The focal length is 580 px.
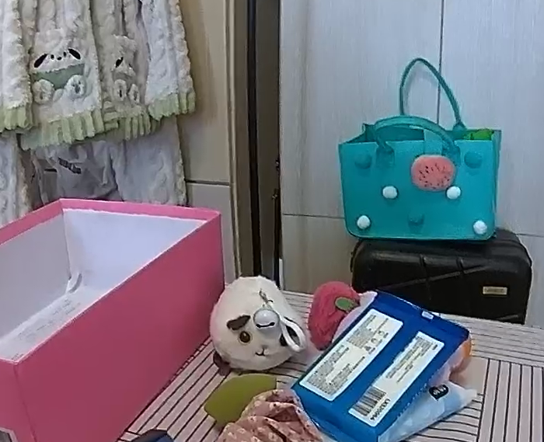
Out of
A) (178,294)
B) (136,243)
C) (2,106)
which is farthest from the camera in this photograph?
(2,106)

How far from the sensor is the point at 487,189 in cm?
99.3

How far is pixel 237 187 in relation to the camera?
147.1cm

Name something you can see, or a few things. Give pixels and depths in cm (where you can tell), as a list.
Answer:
- teal bag (417, 186): 101.6 cm
- white plush toy (254, 337): 43.6 cm
- green sponge (238, 393)
- black suitcase (441, 271): 101.0 cm
- open pink box (110, 341): 37.2 cm
- blue wipes pack (382, 380): 37.1 cm

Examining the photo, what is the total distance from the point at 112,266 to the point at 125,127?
0.710 meters

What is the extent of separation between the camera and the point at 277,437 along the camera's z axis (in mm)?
303

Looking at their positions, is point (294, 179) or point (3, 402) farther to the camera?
point (294, 179)

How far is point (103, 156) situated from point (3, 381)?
1.299 metres

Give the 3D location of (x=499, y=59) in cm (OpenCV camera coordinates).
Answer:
(44.1, -33.6, 107.0)

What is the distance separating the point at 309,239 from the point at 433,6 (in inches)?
22.79

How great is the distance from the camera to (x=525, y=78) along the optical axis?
3.483 ft

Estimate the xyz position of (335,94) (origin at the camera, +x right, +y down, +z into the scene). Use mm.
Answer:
(127, -268, 1200)

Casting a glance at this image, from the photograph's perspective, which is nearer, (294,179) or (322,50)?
(322,50)

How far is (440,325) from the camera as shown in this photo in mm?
404

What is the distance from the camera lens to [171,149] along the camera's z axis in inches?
55.84

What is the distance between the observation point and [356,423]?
1.133 ft

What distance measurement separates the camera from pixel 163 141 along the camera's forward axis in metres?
1.401

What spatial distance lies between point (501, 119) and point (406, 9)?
0.296 m
